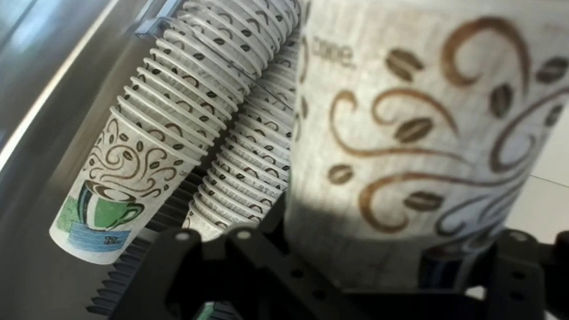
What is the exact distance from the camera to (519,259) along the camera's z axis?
10.2cm

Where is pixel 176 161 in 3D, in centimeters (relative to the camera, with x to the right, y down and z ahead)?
(-8.7, 0.1, 30.1)

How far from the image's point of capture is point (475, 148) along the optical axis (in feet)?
0.26

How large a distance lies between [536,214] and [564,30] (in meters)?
0.44

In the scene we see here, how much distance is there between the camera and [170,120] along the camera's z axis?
0.29 metres

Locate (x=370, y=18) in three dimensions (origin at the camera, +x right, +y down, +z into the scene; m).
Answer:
(0.016, -0.027, 0.071)

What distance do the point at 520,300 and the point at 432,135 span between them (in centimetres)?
4.3

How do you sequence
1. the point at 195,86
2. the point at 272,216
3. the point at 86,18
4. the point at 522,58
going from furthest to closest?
the point at 86,18
the point at 195,86
the point at 272,216
the point at 522,58

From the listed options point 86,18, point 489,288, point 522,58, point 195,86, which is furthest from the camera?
point 86,18

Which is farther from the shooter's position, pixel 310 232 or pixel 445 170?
pixel 310 232

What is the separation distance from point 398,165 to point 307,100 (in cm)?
2.6

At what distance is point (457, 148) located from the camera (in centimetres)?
8.0

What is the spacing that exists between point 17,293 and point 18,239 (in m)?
0.07

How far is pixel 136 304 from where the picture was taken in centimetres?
8.8

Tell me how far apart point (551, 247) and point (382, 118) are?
8.6 cm

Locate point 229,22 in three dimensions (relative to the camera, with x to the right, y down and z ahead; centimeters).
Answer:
(-4.3, -10.7, 29.2)

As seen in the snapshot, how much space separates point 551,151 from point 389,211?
1.154 feet

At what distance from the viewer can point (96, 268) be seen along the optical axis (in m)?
0.44

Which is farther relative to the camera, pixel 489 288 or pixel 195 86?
pixel 195 86

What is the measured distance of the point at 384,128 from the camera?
3.19 inches

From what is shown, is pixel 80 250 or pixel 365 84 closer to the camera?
pixel 365 84

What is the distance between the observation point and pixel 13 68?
0.34m

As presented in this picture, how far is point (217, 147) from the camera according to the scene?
38.0 centimetres
